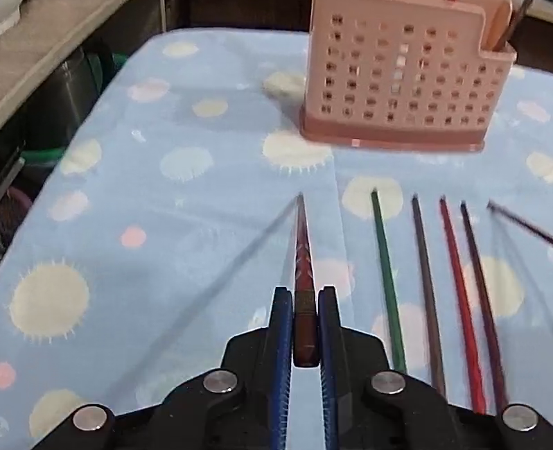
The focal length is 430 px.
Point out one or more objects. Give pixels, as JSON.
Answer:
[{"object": "dark red chopstick", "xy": [302, 252]}]

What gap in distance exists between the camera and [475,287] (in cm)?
28.2

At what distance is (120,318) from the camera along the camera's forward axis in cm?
26.1

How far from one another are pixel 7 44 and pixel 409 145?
1.471 feet

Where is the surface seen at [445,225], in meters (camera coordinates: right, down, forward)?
(0.132, 0.002, 0.318)

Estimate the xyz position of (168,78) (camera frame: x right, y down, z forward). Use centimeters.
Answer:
(-12.1, -15.9, 44.2)

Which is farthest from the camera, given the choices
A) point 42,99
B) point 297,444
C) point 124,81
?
point 42,99

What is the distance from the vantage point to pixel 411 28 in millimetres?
293

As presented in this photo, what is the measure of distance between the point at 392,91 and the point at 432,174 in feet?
0.269

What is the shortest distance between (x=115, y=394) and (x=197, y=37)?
17.87 inches

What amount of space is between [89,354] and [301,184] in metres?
0.207

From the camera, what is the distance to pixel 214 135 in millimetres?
381

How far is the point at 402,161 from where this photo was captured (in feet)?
1.202

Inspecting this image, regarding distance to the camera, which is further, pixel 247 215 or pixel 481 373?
pixel 247 215

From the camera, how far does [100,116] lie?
15.49 inches

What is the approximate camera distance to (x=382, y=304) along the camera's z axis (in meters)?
0.274

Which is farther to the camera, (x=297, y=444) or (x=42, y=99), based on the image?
(x=42, y=99)

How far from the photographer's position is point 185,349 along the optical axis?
25.0cm
